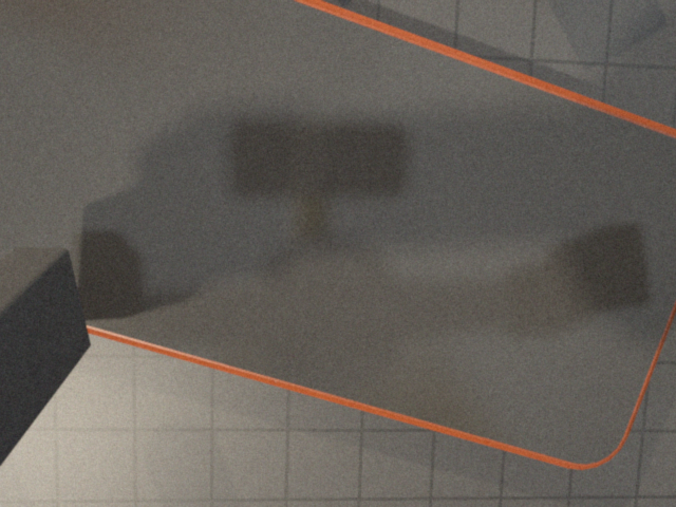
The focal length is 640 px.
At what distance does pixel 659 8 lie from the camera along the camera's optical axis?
0.411 ft

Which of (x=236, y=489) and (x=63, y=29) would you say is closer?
(x=63, y=29)

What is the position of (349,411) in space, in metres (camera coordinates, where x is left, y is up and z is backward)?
(-0.002, -0.033, -0.135)

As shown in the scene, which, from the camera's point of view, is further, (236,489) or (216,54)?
(236,489)

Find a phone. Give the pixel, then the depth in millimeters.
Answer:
[323,207], 121 millimeters

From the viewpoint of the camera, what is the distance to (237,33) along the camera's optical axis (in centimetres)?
11.6

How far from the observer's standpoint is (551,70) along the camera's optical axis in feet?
0.41

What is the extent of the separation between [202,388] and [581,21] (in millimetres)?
106

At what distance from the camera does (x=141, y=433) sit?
0.442ft

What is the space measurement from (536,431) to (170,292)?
0.08m

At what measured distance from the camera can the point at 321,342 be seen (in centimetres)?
12.4

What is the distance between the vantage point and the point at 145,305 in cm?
12.3

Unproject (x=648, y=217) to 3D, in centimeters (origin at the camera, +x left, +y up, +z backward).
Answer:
(-6.1, 0.7, -12.3)

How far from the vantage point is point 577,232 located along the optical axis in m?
0.12

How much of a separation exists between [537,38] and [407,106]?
32mm

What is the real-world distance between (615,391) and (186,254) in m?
0.09

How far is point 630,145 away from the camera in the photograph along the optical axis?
0.396 feet
